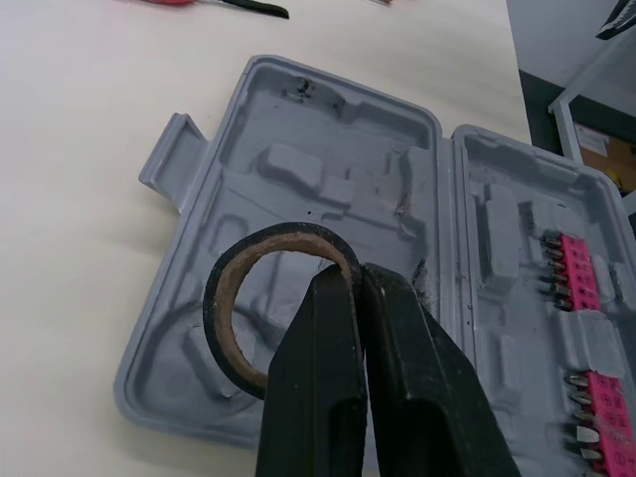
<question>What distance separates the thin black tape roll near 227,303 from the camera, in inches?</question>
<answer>I'd say 3.4 in.</answer>
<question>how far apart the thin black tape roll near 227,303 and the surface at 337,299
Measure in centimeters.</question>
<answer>About 2.7 cm, straight-line.</answer>
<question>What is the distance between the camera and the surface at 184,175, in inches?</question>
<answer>Estimated at 6.4 in.</answer>
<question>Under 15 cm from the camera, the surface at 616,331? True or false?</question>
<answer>false</answer>
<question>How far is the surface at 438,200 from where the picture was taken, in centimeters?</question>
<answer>The depth is 20.3 cm.</answer>
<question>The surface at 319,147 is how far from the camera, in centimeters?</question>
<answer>I'd estimate 22.2 cm.</answer>
